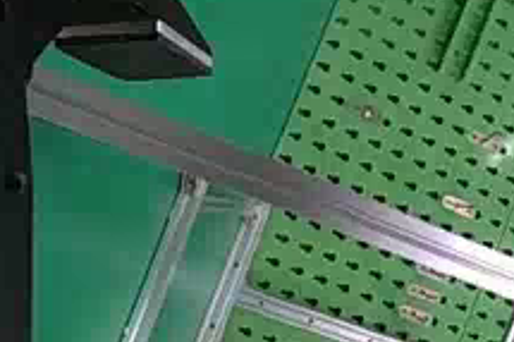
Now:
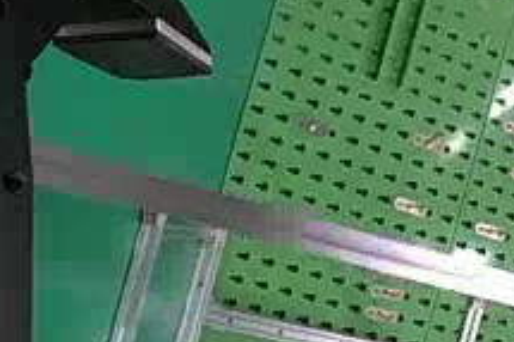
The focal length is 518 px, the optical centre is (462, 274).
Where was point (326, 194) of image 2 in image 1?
[373, 185]
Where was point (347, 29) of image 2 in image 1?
[414, 16]
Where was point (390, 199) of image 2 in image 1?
[439, 196]
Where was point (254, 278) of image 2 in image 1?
[290, 263]
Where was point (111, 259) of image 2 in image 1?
[142, 225]
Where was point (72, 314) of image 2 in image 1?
[94, 278]
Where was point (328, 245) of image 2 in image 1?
[376, 230]
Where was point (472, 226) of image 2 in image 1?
out of view
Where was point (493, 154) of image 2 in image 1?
out of view
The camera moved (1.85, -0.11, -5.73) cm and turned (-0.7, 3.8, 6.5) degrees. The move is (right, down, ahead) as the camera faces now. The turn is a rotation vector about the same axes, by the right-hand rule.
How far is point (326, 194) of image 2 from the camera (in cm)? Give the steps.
In image 1: (373, 185)
Lens distortion: small
With the camera's turn undone = (373, 185) rotated by (0.7, -3.8, -6.5) degrees = (327, 190)
Disparity in y = 190 - 194 = -4 px, too small to triangulate
Estimated depth ~ 110.7 cm
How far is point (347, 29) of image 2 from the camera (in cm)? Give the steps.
In image 1: (414, 16)
Lens distortion: small
With the camera's turn undone = (414, 16) rotated by (0.7, -3.8, -6.5) degrees = (349, 15)
Disparity in y = 15 - 29 = -14 px
Pixels from centre = 15 - 274 = -259 px
Depth = (focal length * move down - pixels from centre * move ahead) / disparity = (518 * (-0.11) - (-259) * (-5.73)) / (-14) = (-56.98 - 1484.07) / (-14) = -1541.05 / (-14) = 110.1 cm
